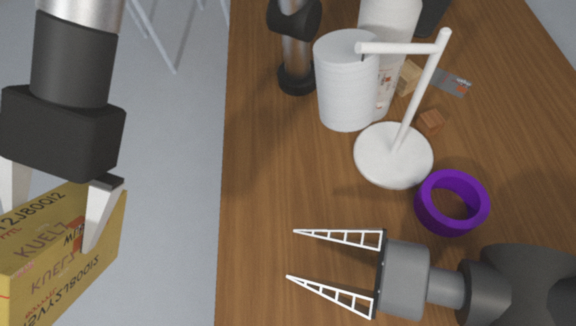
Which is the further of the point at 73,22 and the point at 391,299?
the point at 391,299

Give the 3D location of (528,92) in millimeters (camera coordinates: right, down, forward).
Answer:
(503, -147, 635)

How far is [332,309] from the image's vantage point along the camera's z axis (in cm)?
46.8

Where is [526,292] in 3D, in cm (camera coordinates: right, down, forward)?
(24.9, 13.5, 31.8)

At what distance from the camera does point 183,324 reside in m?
1.04

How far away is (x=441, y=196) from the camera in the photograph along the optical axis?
1.776ft

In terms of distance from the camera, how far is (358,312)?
1.262 feet

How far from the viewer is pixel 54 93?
0.23 meters

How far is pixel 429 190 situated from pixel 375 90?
0.22 meters

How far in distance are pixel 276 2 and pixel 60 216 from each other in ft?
1.48

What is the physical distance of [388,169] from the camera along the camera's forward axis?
55.9 cm

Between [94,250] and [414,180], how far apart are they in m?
0.49

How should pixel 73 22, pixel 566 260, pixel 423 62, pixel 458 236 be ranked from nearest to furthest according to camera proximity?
pixel 73 22
pixel 566 260
pixel 458 236
pixel 423 62

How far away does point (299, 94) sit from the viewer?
2.186 feet

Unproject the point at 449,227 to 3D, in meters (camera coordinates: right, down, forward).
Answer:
(0.250, 0.100, 0.471)

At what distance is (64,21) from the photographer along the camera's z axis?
21.3 cm

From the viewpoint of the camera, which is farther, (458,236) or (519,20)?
(519,20)

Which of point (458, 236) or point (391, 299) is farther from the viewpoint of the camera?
point (458, 236)

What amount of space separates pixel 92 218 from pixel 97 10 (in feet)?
0.58

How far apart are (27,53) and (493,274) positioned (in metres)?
2.42

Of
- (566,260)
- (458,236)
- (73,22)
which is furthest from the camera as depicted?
(458,236)

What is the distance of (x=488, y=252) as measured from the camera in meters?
0.37

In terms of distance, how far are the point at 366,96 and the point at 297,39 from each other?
252mm
